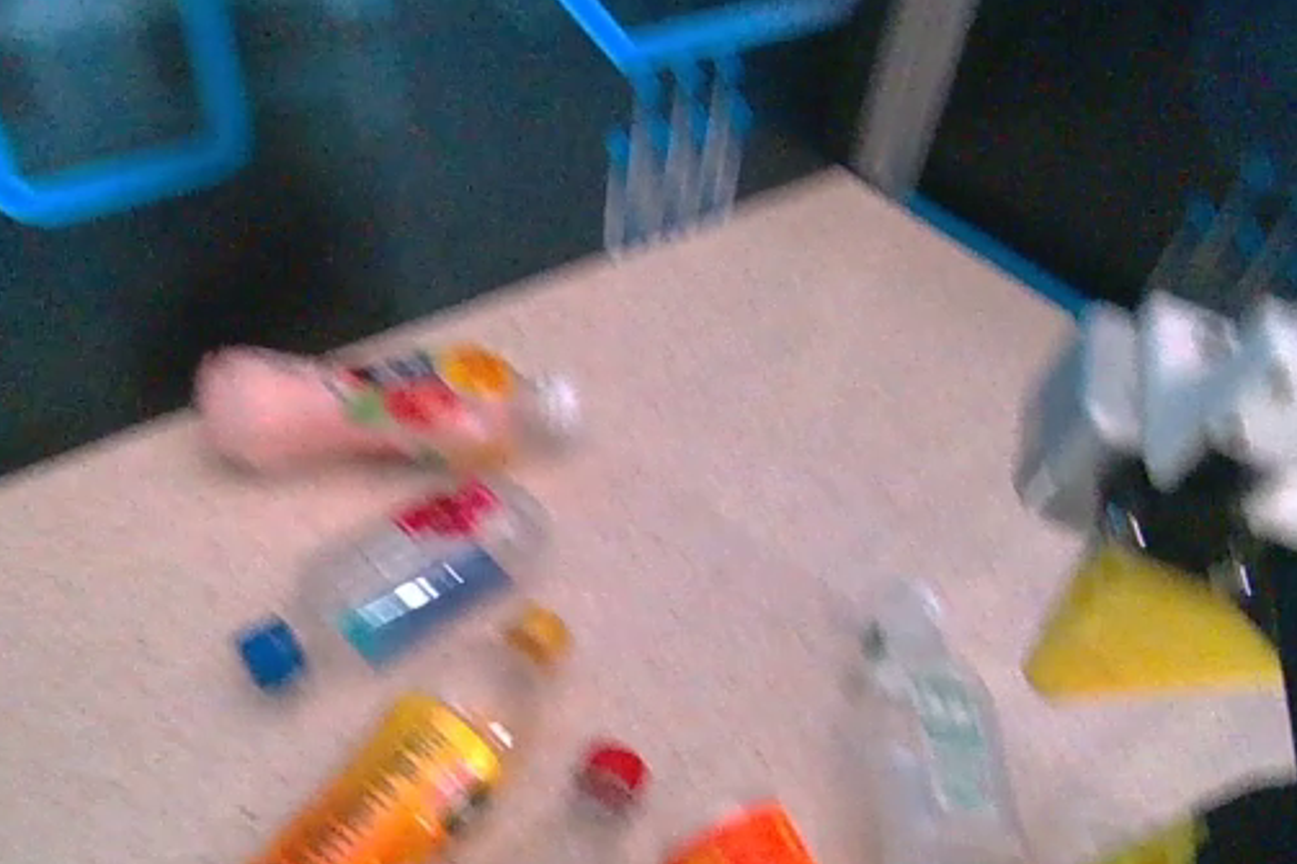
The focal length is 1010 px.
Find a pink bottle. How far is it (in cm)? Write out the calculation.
Position in the image: (455, 406)
Endpoints: (199, 410), (576, 406)
Span in pixels = √((576 − 199)² + (410 − 406)²) = 377 px
Real span ≈ 20.8 cm
Depth = focal length × real span / span in pixels = 1010 × 20.8 / 377 = 55.7 cm
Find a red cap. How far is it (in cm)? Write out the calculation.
Position in the image: (609, 775)
Endpoints: (583, 758), (643, 788)
Span in pixels = √((643 − 583)² + (788 − 758)²) = 67 px
Real span ≈ 2.9 cm
Depth = focal length × real span / span in pixels = 1010 × 2.9 / 67 = 43.7 cm
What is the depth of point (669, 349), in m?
0.690
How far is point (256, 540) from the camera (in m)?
0.555
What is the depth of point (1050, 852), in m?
0.471
